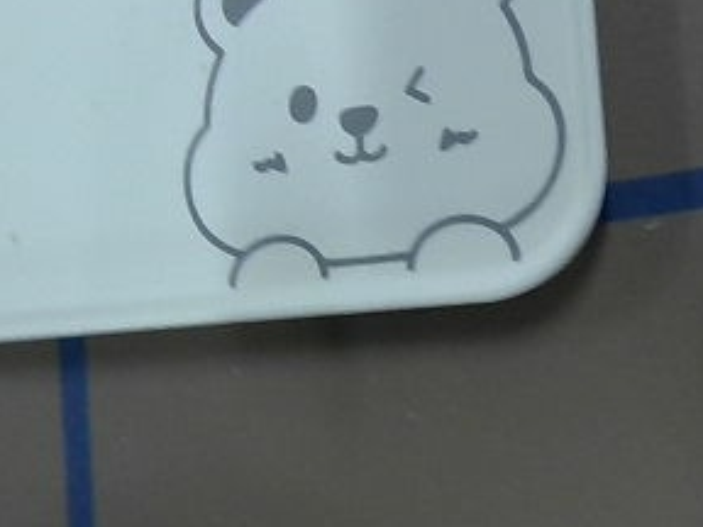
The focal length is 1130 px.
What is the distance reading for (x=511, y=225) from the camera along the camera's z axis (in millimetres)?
292

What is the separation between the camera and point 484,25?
30.2 centimetres

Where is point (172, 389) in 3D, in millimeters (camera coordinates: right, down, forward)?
(-52, 37, 340)

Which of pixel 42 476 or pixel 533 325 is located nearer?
pixel 533 325

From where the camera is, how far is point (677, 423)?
27.1 centimetres

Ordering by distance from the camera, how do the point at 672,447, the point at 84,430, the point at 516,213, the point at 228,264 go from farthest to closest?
1. the point at 84,430
2. the point at 228,264
3. the point at 516,213
4. the point at 672,447

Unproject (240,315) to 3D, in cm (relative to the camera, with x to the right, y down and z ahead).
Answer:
(-3.1, 1.5, 32.1)

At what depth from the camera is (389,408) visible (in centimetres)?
30.7

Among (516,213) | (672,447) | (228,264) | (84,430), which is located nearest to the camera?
(672,447)

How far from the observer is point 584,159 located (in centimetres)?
28.3

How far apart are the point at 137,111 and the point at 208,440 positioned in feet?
0.34

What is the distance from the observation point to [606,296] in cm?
28.2

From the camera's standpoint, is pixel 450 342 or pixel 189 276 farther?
pixel 189 276

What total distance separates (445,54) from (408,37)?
12mm

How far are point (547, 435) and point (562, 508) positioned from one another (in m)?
0.02

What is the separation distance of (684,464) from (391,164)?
112 mm

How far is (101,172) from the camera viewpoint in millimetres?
355

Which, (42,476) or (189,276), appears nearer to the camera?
(189,276)

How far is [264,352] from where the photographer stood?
32.6 cm

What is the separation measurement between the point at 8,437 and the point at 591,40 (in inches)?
8.61

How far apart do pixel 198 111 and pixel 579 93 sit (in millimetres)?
117

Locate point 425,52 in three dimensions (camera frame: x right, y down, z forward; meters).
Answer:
(0.021, -0.058, 0.309)

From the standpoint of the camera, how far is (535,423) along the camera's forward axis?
28.8 centimetres
